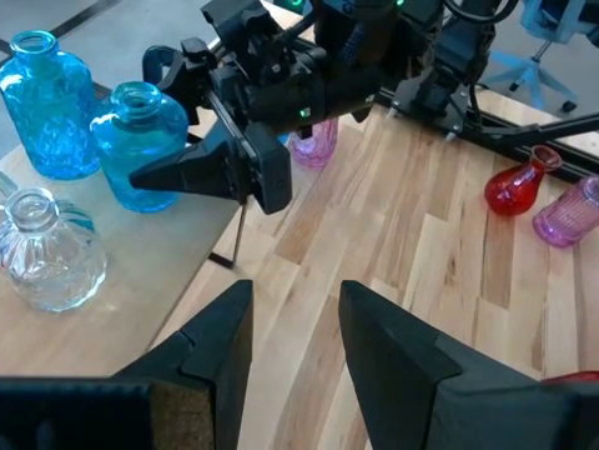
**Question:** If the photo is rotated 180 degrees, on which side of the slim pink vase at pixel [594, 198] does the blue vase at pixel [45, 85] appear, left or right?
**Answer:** right

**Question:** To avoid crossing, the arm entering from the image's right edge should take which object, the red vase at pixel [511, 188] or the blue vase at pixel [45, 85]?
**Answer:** the red vase

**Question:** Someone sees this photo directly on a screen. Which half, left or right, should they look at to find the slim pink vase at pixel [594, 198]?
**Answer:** right

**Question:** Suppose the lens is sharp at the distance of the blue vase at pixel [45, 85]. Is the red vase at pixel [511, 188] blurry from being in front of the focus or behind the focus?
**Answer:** behind the focus

